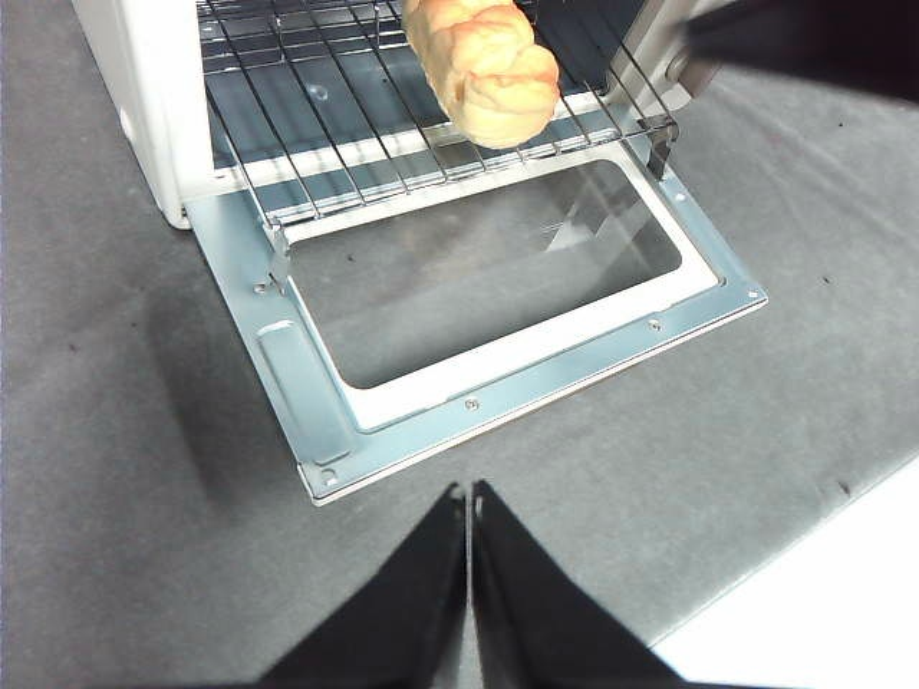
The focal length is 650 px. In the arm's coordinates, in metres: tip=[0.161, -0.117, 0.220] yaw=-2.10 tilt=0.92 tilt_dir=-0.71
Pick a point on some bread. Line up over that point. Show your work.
Bread: at (486, 56)
Where the gripper would land: (368, 640)
Gap right in the picture ≈ 0.022 m
Gap up in the picture ≈ 0.234 m
Picture right, in the arm's axes = (cos(yaw), sin(yaw)) = (cos(-2.10), sin(-2.10)) = (-0.505, -0.863)
Picture up, in the arm's axes = (-sin(yaw), cos(yaw)) = (0.863, -0.505)
Move = gap right × picture right + gap up × picture up = 0.022 × (-0.505, -0.863) + 0.234 × (0.863, -0.505) = (0.191, -0.137) m
Goal = tip + move = (0.161, -0.117) + (0.191, -0.137) = (0.352, -0.254) m
Distance to move = √(0.191² + (-0.137)²) = 0.235 m
Already lined up (within 0.02 m)? 0.235 ≥ 0.02, so no
